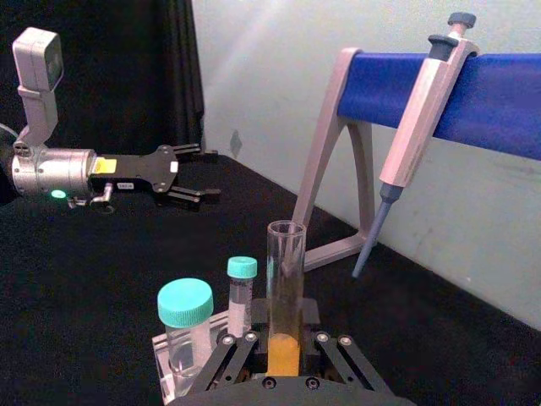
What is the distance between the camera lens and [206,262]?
17.93 inches

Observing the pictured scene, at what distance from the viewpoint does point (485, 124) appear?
0.244m

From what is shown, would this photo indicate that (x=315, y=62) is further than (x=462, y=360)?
Yes

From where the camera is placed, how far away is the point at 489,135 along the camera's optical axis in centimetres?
24.2

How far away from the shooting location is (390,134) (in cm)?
47.0

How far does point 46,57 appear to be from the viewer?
285mm

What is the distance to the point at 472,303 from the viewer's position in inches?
15.27

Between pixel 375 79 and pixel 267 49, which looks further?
pixel 267 49

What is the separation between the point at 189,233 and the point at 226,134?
451 millimetres

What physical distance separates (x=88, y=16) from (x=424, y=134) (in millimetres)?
869

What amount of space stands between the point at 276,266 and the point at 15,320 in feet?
1.161

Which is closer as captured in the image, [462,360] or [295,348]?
[295,348]

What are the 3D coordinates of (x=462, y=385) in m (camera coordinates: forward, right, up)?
(0.293, 0.173, -0.162)

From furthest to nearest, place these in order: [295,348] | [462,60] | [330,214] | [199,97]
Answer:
[199,97] > [330,214] > [462,60] > [295,348]

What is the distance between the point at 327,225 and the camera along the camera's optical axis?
56.6cm

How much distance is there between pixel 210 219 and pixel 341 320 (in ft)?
0.964

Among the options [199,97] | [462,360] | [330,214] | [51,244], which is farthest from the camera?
[199,97]

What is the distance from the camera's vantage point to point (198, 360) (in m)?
0.215

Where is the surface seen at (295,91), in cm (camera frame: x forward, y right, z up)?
(62.4, 5.0, 20.9)

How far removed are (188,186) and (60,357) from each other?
455 mm

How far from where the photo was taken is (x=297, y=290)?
5.51 inches

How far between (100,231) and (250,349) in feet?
1.571

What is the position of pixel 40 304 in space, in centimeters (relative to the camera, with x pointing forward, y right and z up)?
(37.0, -25.6, -11.3)
